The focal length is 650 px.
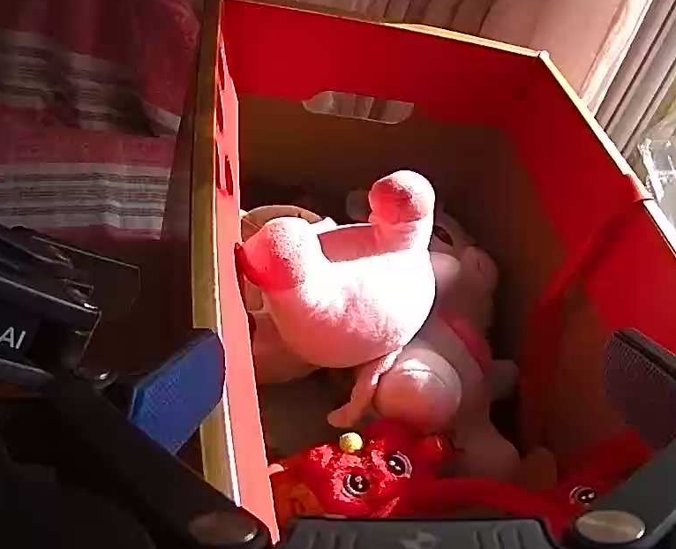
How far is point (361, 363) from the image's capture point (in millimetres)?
353

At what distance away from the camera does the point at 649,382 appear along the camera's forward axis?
11.2 cm

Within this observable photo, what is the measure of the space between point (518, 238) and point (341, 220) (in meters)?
0.141

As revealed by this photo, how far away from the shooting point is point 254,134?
0.470m

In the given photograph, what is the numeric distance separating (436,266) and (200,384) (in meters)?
0.295

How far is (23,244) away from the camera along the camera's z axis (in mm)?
127

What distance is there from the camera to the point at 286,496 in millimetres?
328

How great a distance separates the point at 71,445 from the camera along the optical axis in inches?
3.08

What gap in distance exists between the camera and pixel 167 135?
63.5 cm

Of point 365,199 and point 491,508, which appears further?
point 365,199

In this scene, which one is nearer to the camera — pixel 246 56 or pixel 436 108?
pixel 246 56

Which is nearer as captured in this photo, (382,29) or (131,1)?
(382,29)

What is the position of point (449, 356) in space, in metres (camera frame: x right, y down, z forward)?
(0.065, 0.049, 0.386)

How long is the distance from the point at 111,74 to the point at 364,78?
29.5 cm

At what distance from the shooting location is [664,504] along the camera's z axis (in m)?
0.061

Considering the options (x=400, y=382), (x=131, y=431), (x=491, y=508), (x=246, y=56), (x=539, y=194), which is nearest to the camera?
(x=131, y=431)

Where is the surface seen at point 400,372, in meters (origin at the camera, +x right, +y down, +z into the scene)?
(0.033, 0.053, 0.354)

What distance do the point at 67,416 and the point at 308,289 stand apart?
0.783 ft

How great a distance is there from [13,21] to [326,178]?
1.148 feet

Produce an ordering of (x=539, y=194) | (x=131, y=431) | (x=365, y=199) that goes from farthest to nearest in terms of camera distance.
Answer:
(x=365, y=199), (x=539, y=194), (x=131, y=431)

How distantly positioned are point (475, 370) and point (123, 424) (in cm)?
34.4

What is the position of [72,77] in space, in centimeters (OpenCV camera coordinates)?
(-26.5, -18.3, 59.4)

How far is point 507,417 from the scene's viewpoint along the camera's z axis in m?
0.462
